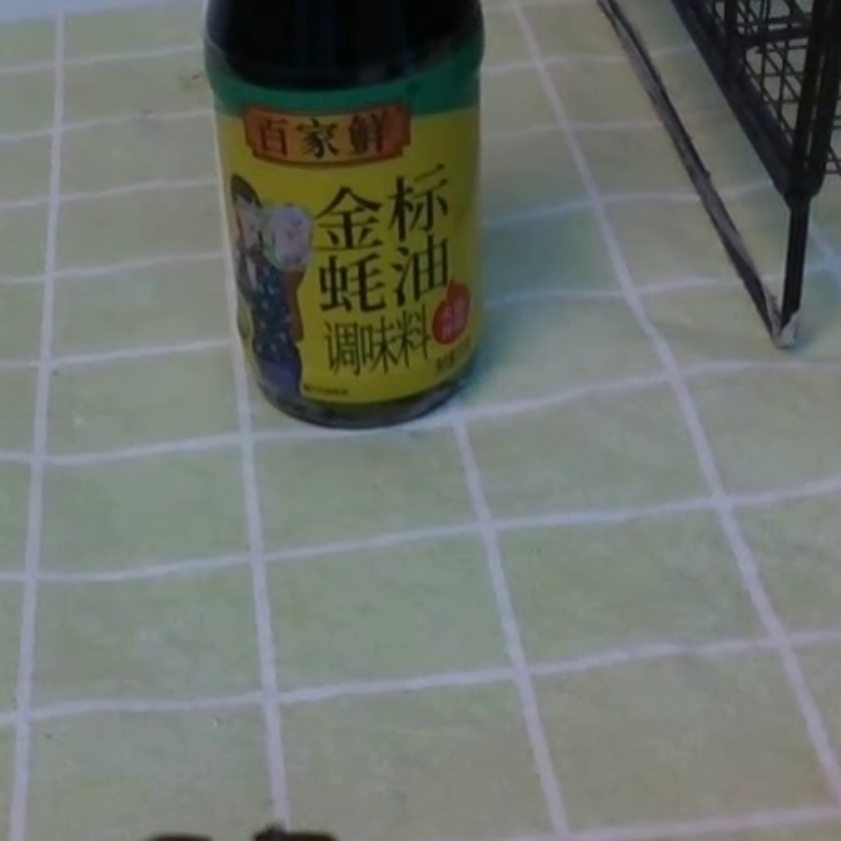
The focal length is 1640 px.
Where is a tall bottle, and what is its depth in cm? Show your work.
Pixel: (344, 22)
Edge pixels: (219, 149), (477, 149)
Size in the image = 477 - 219 = 258 px
Physical size: about 5.3 cm
Depth = focal length * physical size / size in the image = 1640 * 5.3 / 258 = 33.7 cm
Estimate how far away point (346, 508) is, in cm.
35.1
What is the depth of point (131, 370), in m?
0.397
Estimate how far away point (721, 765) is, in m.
0.290
